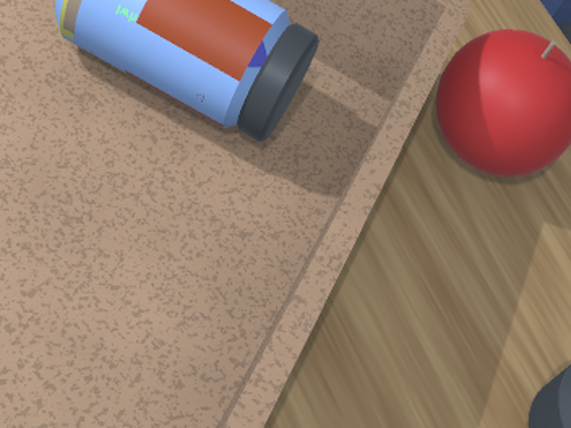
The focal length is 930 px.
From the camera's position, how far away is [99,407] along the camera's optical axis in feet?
1.205

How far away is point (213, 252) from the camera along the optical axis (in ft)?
1.397

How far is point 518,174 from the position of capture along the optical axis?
0.487 m

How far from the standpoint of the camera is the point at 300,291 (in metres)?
0.339

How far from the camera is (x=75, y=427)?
36.0 centimetres

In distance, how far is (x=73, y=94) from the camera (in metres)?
0.454

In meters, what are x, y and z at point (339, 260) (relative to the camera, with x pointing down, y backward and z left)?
(0.018, -0.352, -0.021)

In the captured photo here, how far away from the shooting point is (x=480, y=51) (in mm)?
474

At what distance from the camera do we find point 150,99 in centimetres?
46.6

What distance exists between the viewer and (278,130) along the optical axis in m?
0.481
